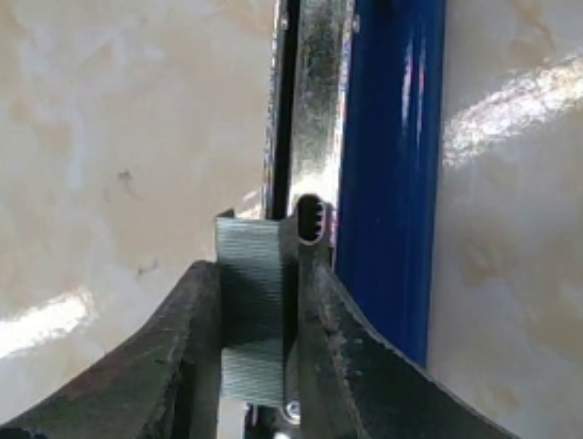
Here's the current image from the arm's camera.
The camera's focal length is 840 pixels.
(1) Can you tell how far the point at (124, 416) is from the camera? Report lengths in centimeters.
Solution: ~8.3cm
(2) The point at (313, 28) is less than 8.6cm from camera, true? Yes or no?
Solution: no
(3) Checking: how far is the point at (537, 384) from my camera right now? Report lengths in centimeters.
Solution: ~17.4cm
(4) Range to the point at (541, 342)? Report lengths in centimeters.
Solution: ~17.3cm
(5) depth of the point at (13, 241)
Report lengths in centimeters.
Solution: ~22.7cm
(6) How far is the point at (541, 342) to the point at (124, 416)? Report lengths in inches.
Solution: ~4.4in
